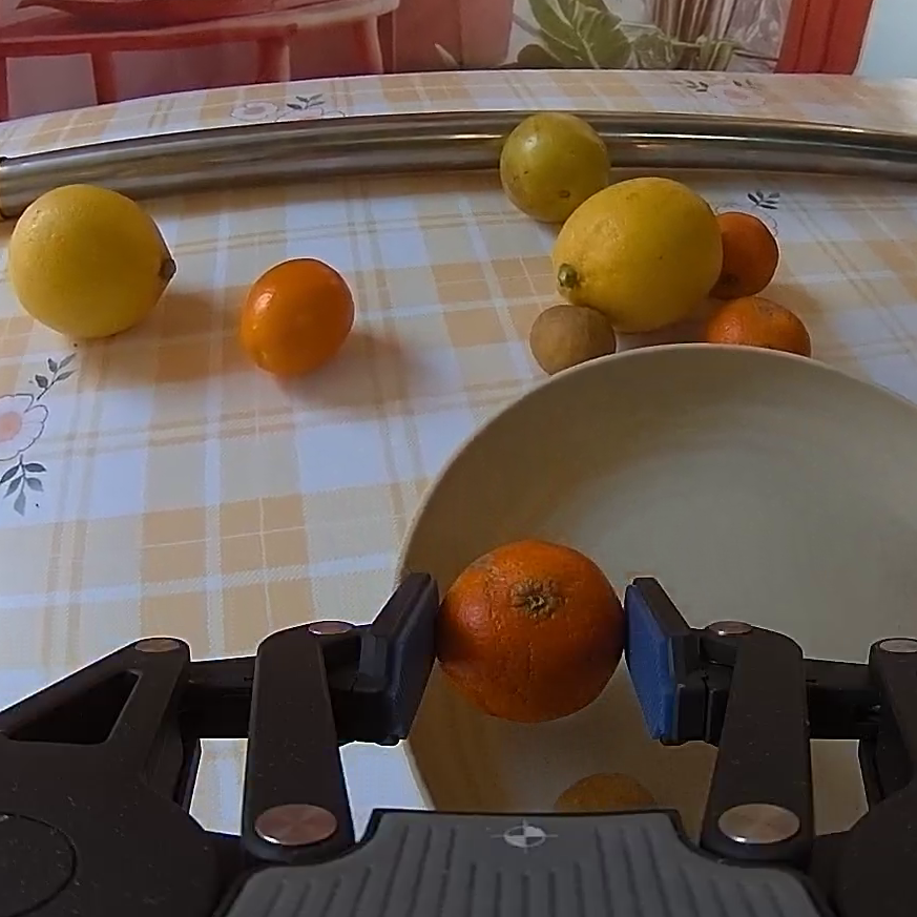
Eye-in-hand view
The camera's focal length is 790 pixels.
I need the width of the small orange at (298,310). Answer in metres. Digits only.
0.040
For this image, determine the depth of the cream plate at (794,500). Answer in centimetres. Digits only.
23.5
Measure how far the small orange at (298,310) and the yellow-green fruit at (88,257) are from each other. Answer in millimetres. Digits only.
78
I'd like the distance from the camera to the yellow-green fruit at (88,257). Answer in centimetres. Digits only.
23.2
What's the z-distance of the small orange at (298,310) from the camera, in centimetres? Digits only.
24.2
